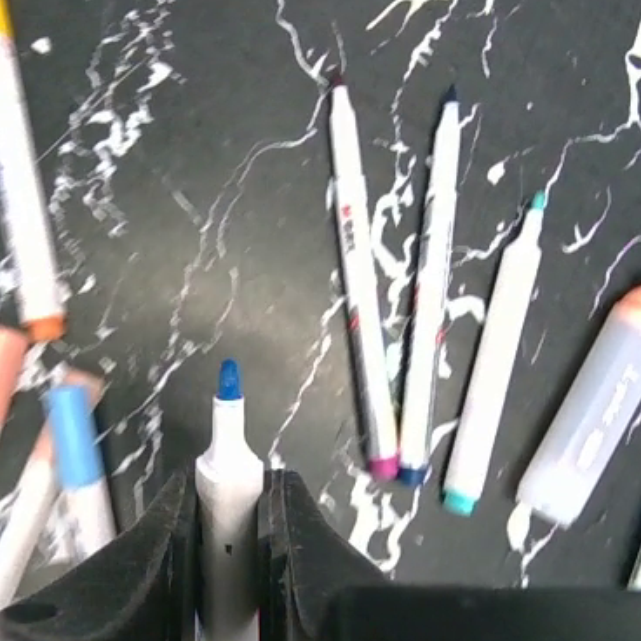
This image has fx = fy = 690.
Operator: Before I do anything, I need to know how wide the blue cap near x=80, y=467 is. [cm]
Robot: 1.2
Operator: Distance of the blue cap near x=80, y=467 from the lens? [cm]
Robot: 20.5
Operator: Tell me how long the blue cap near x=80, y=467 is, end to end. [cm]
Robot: 3.1
